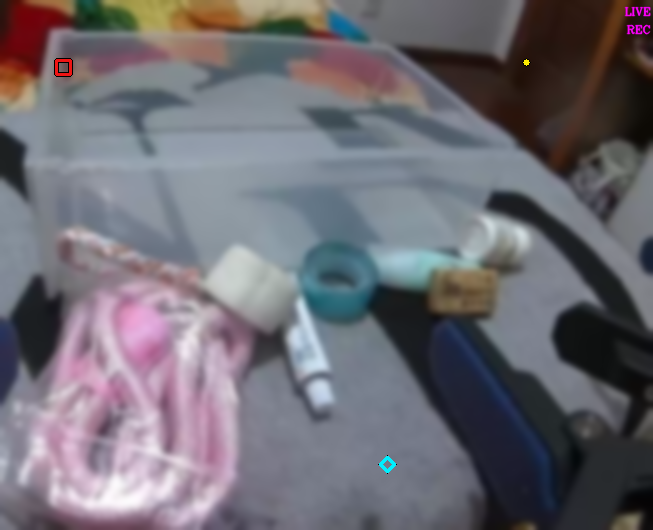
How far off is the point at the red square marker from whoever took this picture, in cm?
26.5 cm.
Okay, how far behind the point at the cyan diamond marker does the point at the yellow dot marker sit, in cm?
203.0 cm.
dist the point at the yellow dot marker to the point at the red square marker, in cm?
244.9 cm.
